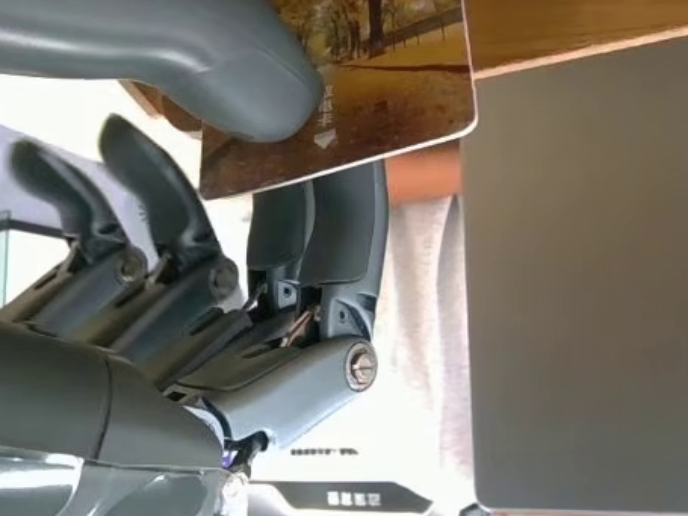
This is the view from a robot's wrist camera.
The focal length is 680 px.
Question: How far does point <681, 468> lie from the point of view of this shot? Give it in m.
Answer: 0.225 m

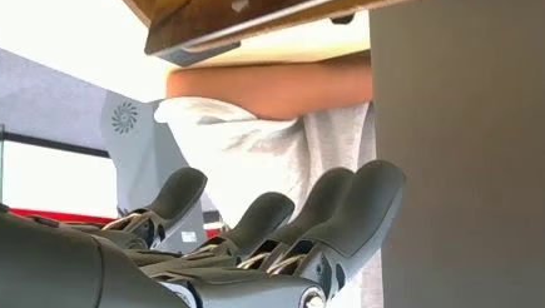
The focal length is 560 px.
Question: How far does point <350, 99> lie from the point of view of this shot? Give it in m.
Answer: 0.593 m

